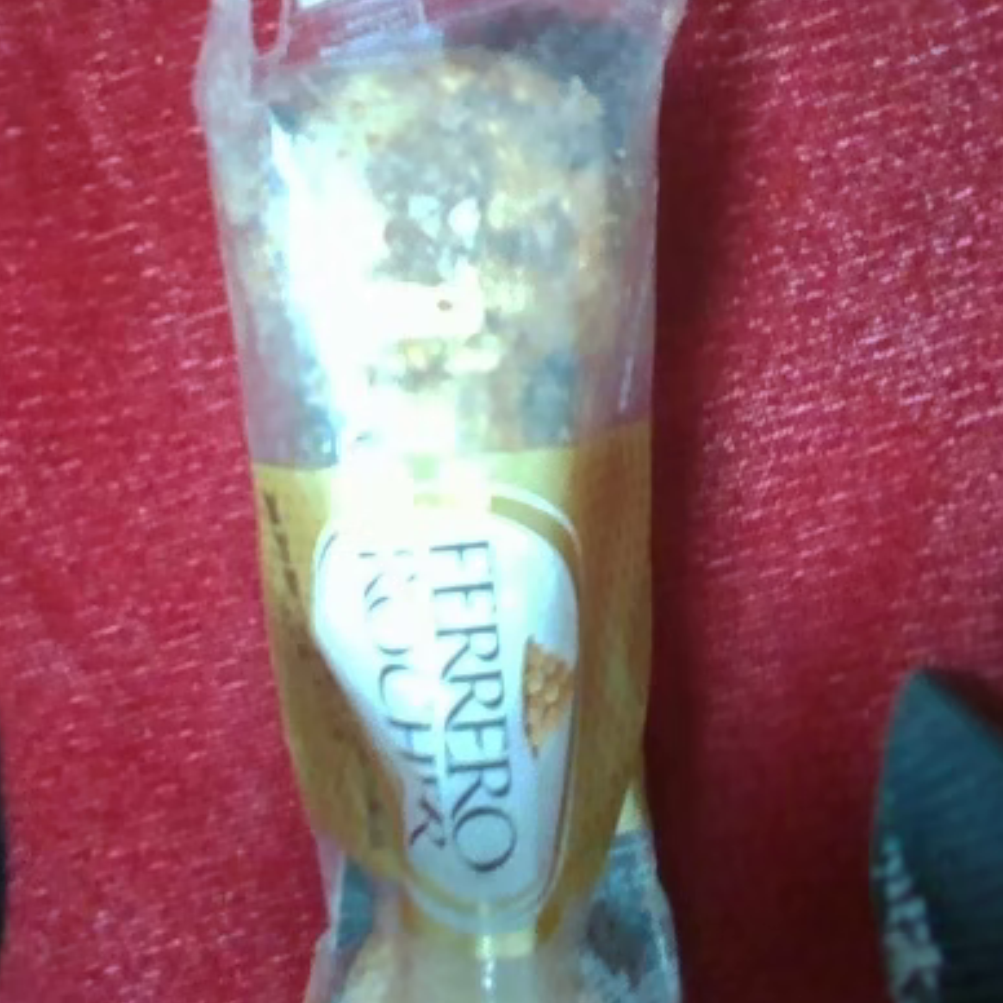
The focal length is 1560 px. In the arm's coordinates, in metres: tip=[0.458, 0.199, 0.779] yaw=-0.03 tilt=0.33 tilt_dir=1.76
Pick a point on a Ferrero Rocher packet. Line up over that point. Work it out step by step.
Ferrero Rocher packet: pixel (451, 502)
Where the gripper would land: (436, 740)
Gap right in the picture ~ 0.001 m
Gap up in the picture ~ 0.021 m
Picture right, in the arm's axes = (cos(yaw), sin(yaw)) = (cos(-0.03), sin(-0.03)) = (1.000, -0.030)
Picture up, in the arm's axes = (-sin(yaw), cos(yaw)) = (0.030, 1.000)
Move = gap right * picture right + gap up * picture up = 0.001 * (1.000, -0.030) + 0.021 * (0.030, 1.000) = (0.002, 0.021) m
New position = tip + move = (0.458, 0.199) + (0.002, 0.021) = (0.460, 0.220) m
Length of the move = sqrt(0.002**2 + 0.021**2) = 0.021 m
Lined up before the move (within 0.02 m)? 0.021 >= 0.02, so no
